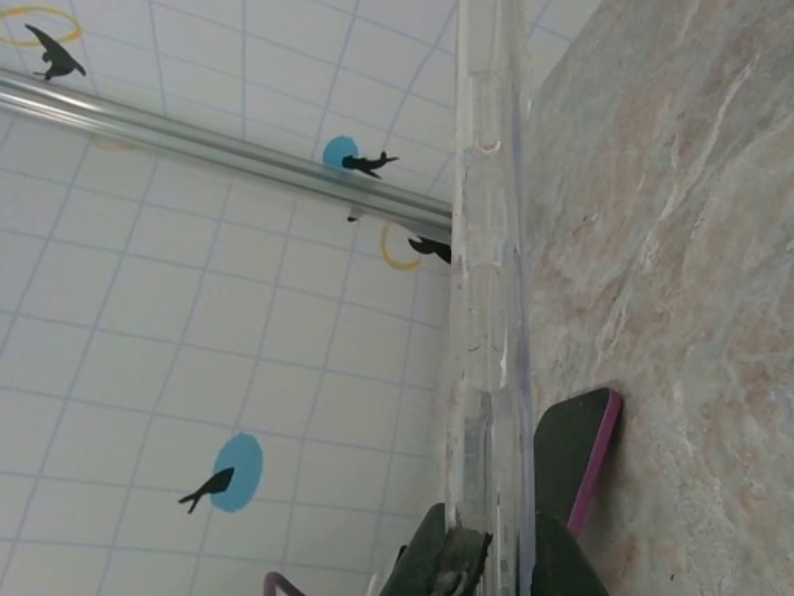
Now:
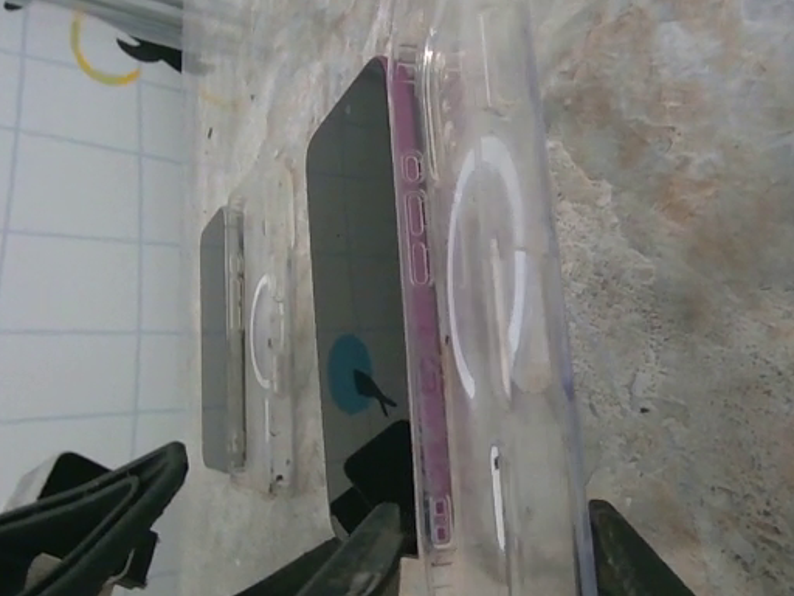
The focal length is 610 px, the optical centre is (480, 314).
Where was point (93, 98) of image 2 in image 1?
[388, 279]
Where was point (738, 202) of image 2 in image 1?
[769, 513]
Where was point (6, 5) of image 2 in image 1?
[348, 218]
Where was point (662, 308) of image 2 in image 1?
[735, 551]
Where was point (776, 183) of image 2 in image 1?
[782, 511]
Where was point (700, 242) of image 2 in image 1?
[753, 525]
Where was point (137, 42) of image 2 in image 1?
[421, 240]
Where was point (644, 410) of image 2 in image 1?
out of view
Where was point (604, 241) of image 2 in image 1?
[713, 509]
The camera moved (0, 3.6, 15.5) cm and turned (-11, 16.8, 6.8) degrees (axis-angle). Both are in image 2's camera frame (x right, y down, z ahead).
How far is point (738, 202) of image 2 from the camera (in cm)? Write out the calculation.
In image 1: (769, 513)
Lens distortion: small
Corrected for the turn = (769, 513) rotated by (11, -16.8, -6.8) degrees = (577, 357)
Shift in x = 577 - 738 = -161 px
Pixels from centre = 577 - 480 = 97 px
Depth = (focal length × move right - pixels from centre × move ahead) / shift = (610 × 0 - 97 × 15.5) / (-161) = (0 - 1503.5) / (-161) = -1503.5 / (-161) = 9.3 cm
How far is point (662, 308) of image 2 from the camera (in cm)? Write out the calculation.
In image 1: (735, 551)
Lens distortion: small
Corrected for the turn = (735, 551) rotated by (11, -16.8, -6.8) degrees = (552, 394)
Shift in x = 552 - 662 = -110 px
Pixels from centre = 552 - 480 = 72 px
Depth = (focal length × move right - pixels from centre × move ahead) / shift = (610 × 0 - 72 × 15.5) / (-110) = (0 - 1116) / (-110) = -1116 / (-110) = 10.1 cm
